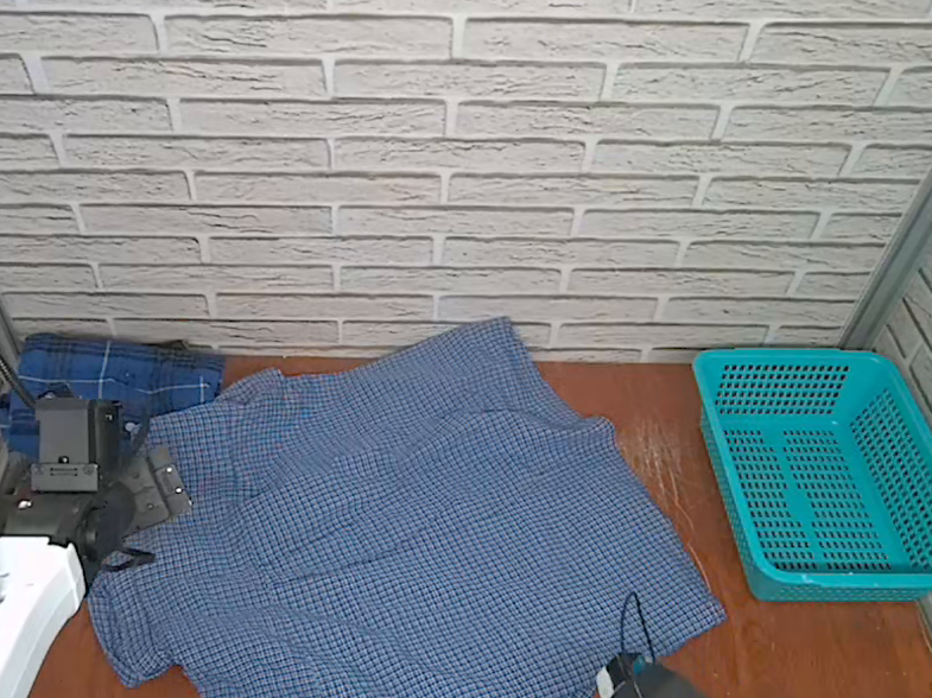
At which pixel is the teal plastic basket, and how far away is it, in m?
(832, 484), 1.127 m
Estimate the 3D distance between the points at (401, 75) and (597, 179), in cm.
28.0
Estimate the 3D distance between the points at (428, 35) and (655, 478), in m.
0.609
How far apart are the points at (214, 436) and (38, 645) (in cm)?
53.7
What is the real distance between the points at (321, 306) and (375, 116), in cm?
28.5
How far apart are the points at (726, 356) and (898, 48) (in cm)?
38.9
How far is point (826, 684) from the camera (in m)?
0.953
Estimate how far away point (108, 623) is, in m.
0.970
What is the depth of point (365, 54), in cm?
93.3
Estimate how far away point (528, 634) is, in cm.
96.0
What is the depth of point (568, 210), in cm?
108.7
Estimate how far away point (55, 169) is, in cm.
103.4
